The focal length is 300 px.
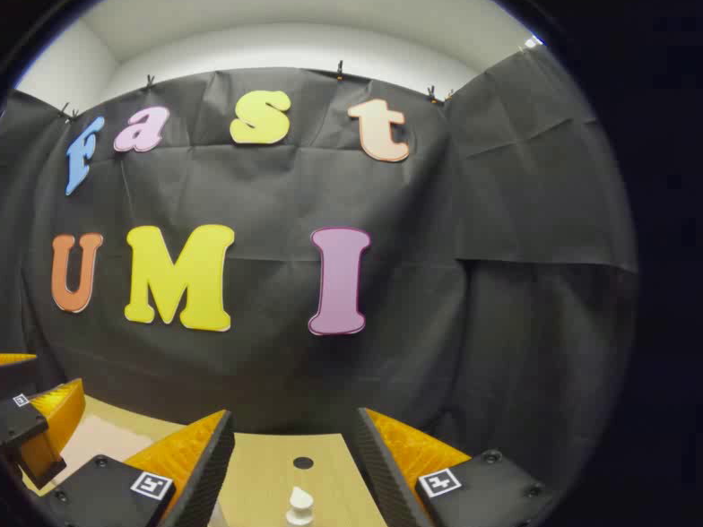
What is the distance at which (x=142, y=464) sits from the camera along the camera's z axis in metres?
0.06

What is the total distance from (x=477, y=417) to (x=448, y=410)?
119 mm

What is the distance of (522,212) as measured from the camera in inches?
27.70

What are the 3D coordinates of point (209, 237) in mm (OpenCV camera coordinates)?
(-363, -88, 706)

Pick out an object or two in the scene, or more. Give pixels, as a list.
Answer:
- white pump bottle [299, 517]

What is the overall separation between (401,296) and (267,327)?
37.4 cm

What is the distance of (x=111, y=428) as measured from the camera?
1.671 ft

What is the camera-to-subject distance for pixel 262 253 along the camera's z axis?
0.72m

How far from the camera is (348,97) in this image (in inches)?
34.25

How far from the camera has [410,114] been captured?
0.91 metres

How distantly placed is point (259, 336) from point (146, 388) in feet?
1.39

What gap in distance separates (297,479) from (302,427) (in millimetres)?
213

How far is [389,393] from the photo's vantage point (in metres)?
0.77

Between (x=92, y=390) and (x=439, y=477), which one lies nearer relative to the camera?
(x=439, y=477)

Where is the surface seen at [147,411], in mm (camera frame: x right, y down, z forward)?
(-613, 505, 631)

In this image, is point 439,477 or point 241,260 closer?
point 439,477

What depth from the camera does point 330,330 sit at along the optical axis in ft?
2.39
